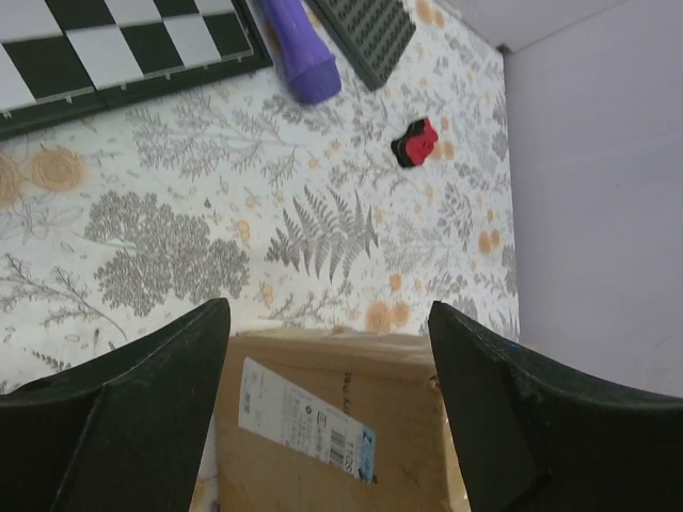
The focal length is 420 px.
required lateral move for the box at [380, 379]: right
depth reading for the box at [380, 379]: 20.2 cm
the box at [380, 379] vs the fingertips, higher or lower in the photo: lower
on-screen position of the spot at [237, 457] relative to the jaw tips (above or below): below
